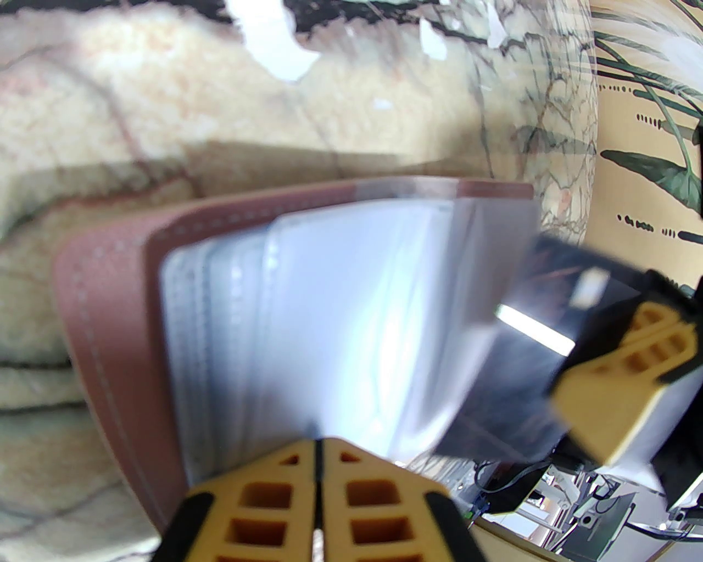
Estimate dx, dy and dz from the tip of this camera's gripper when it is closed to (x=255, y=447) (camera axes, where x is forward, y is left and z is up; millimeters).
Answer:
(-15, 10, 4)

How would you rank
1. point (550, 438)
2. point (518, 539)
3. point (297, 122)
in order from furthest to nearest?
point (518, 539) → point (550, 438) → point (297, 122)

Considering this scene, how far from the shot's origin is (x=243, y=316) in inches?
2.60

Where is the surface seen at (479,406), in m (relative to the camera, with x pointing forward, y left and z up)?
(0.102, -0.051, -0.043)

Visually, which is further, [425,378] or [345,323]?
[425,378]

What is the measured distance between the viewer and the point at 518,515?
3.086 meters

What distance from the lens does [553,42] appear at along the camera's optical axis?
0.173m

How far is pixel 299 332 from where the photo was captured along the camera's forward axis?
76mm

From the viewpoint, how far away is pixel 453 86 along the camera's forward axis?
0.098 m

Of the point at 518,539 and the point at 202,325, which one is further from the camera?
the point at 518,539

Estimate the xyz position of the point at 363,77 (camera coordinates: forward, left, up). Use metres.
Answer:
(0.073, -0.010, 0.043)

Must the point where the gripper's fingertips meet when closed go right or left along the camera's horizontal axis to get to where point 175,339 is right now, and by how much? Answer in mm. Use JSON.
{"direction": "left", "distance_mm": 19}

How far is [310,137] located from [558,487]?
1.481 meters

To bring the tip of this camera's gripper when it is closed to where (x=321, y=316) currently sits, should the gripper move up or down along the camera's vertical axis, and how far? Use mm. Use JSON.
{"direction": "up", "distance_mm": 36}

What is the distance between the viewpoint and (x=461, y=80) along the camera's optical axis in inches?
3.95

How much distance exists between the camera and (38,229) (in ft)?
0.133

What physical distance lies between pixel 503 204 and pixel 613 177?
570mm

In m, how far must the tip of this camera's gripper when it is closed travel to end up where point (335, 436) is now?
0.011

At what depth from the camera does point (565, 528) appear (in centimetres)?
266.5

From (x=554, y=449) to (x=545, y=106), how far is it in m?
0.344

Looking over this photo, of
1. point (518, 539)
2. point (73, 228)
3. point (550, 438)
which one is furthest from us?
point (518, 539)

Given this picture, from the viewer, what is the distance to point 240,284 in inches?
2.52

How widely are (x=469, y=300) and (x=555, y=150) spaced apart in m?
0.173

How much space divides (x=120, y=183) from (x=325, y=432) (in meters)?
0.079

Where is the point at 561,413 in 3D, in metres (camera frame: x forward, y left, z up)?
(0.090, -0.078, -0.046)

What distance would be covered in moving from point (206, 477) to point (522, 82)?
7.77 inches
